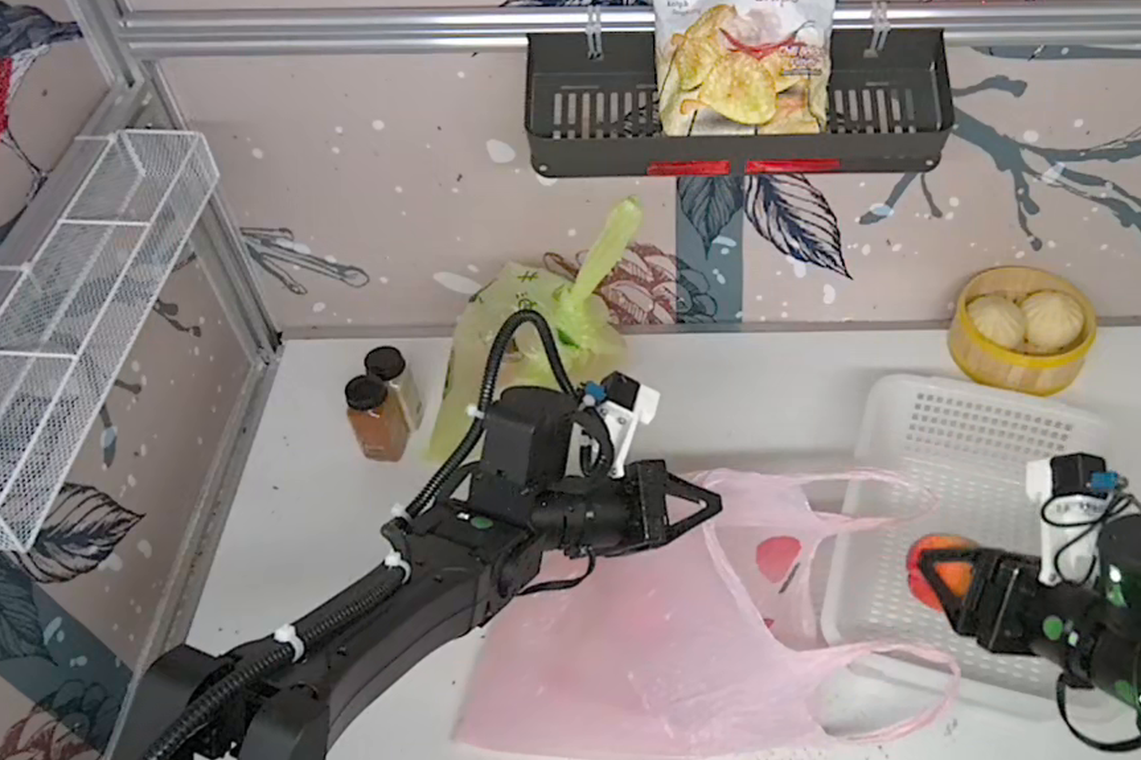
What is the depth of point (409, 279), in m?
1.23
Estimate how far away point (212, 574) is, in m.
1.02
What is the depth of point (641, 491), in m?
0.74
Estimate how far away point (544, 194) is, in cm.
114.4
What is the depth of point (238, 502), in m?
1.07
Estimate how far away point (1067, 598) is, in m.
0.65
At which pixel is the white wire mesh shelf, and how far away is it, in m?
(144, 189), 0.942 m
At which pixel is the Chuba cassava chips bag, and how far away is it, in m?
(743, 38), 0.868 m
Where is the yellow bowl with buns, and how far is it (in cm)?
(1016, 329), 115.4 cm
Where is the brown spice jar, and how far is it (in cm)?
(378, 423), 105.8 cm
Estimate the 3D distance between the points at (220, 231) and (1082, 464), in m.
0.97
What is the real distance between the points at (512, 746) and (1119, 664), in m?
0.53
